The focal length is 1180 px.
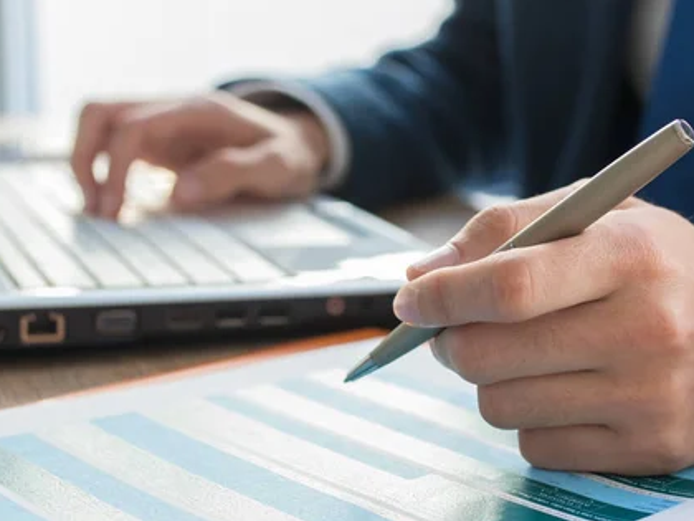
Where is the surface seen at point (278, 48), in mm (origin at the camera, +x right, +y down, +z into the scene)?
(-162, -500, 2804)

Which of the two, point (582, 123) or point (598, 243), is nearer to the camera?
point (598, 243)

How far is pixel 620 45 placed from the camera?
1086mm

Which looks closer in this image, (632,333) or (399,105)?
(632,333)

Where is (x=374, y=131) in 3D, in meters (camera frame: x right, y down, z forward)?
(0.03, -0.12, 1.10)

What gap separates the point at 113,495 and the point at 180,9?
248 cm

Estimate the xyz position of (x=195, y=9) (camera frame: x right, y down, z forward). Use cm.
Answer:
(-36, -60, 283)

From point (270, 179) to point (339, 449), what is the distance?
1.56ft

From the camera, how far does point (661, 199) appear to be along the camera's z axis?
987mm

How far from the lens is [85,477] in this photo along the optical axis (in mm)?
470

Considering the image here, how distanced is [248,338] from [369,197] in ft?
1.42

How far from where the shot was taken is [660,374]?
1.59ft

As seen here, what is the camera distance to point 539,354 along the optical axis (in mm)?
479

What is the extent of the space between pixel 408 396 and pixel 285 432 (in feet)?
0.25

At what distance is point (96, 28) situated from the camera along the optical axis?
9.21 ft

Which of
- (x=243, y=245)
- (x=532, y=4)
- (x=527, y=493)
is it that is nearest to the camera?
(x=527, y=493)

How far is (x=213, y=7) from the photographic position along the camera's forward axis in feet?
9.26

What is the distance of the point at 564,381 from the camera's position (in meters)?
0.49

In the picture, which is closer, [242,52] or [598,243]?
[598,243]

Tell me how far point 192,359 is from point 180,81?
7.62 feet

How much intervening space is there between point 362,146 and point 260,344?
0.43 meters

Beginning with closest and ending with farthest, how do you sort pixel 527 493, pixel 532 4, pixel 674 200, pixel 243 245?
pixel 527 493, pixel 243 245, pixel 674 200, pixel 532 4

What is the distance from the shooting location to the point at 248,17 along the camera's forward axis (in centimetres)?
279
